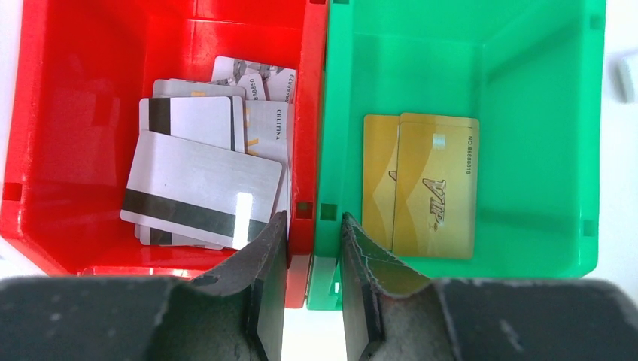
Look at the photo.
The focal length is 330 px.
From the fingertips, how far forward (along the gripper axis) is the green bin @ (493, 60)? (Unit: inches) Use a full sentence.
In the pointing direction, the distance still to close between the jaws and the green bin @ (493, 60) is 4.1 in.

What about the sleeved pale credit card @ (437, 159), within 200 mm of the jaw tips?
yep

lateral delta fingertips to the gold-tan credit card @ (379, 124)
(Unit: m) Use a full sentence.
Seen from the wrist camera, the gold-tan credit card @ (379, 124) is offset from the fingertips by 0.041 m right.

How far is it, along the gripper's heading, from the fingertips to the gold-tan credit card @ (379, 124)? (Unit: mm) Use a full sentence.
Moving straight along its axis, the tool tip reaches the level of the gold-tan credit card @ (379, 124) after 76 mm.

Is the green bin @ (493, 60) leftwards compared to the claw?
nope

